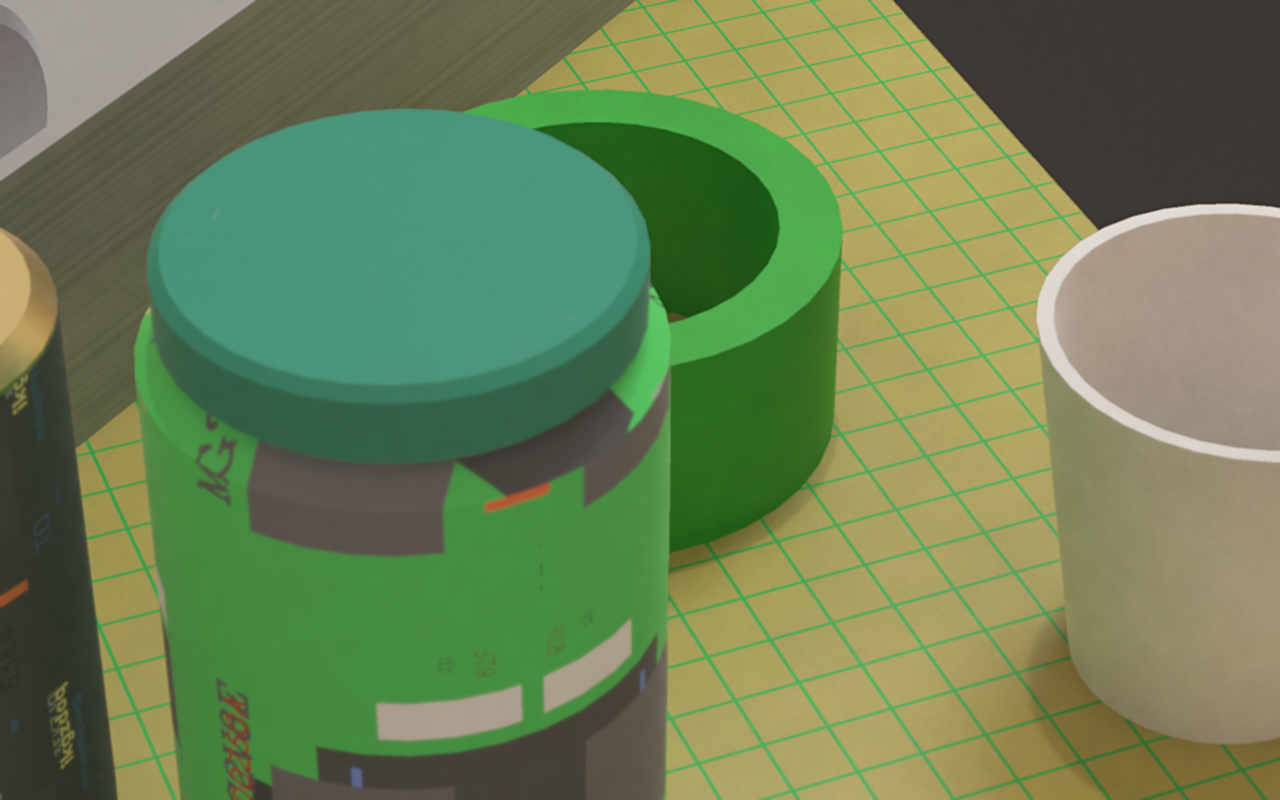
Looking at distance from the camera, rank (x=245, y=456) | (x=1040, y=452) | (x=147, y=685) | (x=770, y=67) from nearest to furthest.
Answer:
(x=245, y=456) < (x=147, y=685) < (x=1040, y=452) < (x=770, y=67)

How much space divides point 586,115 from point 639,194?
22 mm

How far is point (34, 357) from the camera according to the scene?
573 millimetres

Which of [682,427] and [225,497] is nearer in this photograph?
[225,497]

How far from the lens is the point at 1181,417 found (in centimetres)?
69.6

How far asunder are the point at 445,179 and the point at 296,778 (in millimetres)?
99

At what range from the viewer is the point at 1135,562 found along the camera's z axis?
64.6 centimetres

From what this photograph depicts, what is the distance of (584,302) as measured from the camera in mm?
534

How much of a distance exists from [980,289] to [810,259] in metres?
0.085

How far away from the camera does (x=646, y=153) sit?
0.759 meters

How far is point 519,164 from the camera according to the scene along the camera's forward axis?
22.20 inches

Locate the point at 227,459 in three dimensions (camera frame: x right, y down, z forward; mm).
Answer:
(-62, 9, 533)

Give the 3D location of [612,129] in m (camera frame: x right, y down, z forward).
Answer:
(-0.006, -0.058, 0.757)

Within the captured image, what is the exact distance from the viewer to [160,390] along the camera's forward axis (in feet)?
1.790

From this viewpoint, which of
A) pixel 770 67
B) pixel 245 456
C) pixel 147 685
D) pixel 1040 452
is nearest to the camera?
pixel 245 456

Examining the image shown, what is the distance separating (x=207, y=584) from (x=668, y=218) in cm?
23.9

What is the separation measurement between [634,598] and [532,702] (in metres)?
0.024

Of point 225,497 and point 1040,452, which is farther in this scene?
point 1040,452

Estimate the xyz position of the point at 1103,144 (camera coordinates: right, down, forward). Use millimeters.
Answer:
(195, -107, 1481)

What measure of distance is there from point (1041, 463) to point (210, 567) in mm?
245

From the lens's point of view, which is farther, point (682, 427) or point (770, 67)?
point (770, 67)

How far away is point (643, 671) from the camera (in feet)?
1.897

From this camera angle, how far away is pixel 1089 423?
63.2cm
